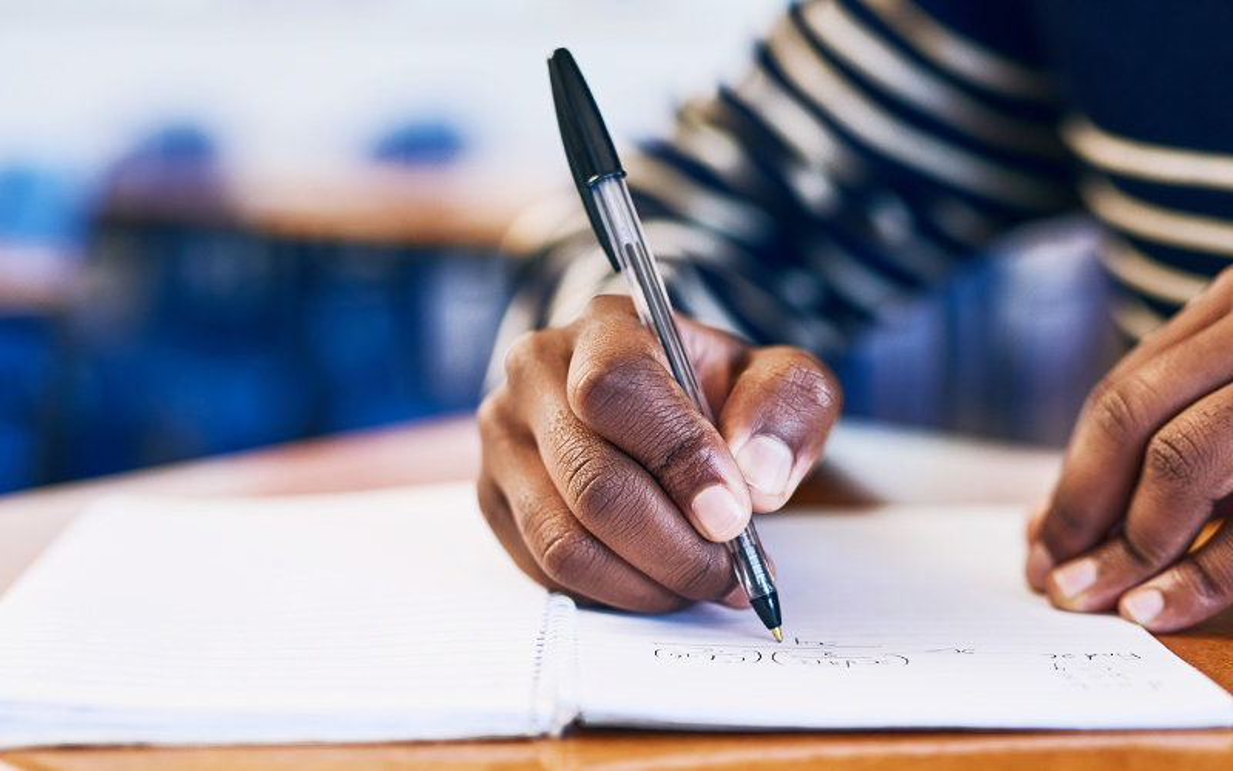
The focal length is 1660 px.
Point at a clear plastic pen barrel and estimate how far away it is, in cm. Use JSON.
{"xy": [674, 350], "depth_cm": 37.4}
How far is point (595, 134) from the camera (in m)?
0.37
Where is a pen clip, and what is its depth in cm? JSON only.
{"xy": [583, 138], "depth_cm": 37.4}
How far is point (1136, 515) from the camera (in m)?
0.37
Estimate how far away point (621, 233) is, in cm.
37.8
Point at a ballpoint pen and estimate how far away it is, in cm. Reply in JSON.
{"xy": [641, 279], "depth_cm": 37.9}
